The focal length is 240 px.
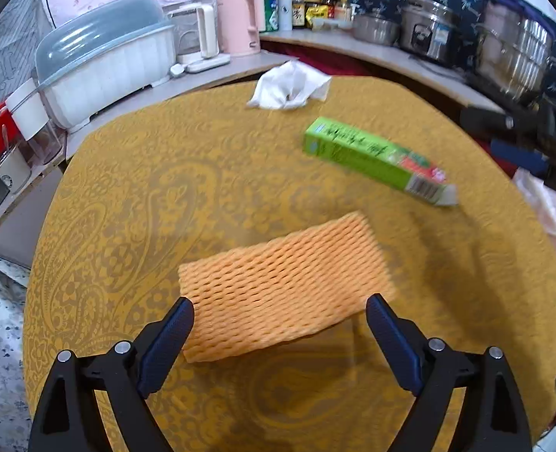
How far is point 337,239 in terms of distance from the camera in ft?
0.509

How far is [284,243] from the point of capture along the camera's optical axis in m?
0.154

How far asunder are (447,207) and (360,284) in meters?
0.146

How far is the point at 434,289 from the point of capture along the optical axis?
14.5 cm

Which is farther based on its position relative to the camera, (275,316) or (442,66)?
(442,66)

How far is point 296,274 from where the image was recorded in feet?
0.474

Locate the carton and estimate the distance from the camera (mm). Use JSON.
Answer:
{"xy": [373, 160], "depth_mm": 201}

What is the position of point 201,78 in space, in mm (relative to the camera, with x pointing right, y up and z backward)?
(-198, 385, -504)

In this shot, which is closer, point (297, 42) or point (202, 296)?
point (202, 296)

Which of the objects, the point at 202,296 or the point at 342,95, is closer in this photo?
the point at 202,296

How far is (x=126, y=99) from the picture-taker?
1.535ft

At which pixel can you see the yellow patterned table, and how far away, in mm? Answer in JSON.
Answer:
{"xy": [155, 196], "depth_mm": 201}

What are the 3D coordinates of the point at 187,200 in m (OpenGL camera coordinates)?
(-0.080, 0.023, -0.197)

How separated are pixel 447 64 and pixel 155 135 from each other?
37.39 inches

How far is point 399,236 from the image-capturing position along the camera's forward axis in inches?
6.91

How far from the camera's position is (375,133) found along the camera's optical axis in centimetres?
27.2

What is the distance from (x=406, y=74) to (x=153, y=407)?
710 millimetres

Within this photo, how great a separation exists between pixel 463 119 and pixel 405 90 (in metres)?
0.421

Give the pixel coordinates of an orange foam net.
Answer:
[285,285]

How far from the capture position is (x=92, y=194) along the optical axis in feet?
0.682
